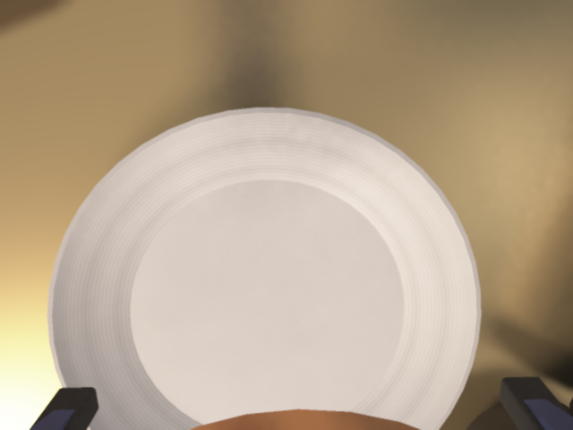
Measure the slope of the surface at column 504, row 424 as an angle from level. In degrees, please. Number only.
90

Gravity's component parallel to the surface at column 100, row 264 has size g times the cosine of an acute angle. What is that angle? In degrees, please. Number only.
65

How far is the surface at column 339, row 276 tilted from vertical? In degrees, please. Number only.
90

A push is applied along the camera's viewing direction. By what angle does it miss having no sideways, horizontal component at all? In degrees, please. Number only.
11

